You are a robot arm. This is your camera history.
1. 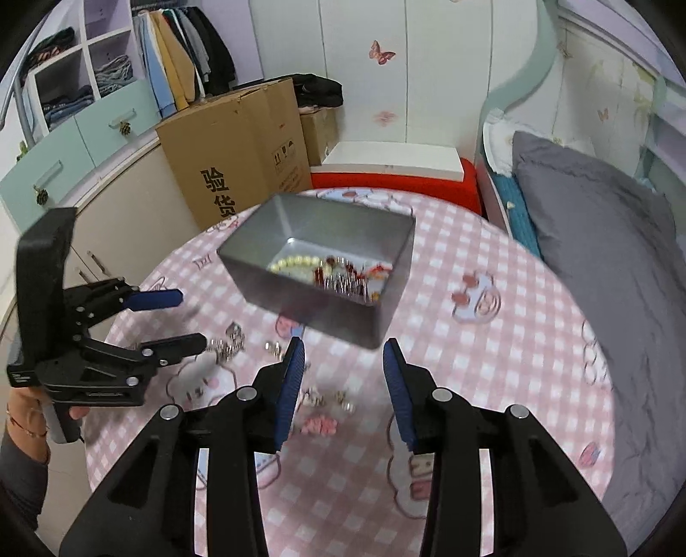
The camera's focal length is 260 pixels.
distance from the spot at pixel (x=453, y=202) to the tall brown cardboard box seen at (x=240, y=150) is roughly eighty-seven centimetres
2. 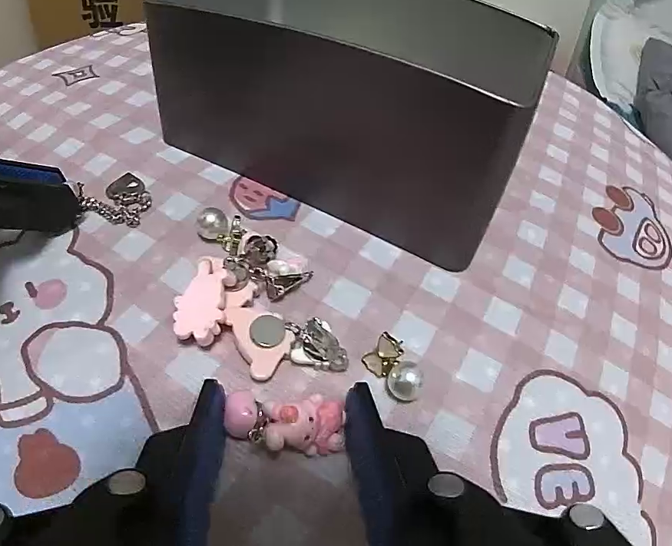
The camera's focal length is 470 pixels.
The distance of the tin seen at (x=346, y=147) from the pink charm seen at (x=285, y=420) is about nine centimetres.
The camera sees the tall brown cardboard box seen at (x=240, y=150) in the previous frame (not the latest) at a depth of seventy-one centimetres.
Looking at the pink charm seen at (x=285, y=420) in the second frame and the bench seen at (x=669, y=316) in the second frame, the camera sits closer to the pink charm.
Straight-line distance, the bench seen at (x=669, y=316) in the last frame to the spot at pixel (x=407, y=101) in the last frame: fourteen centimetres.
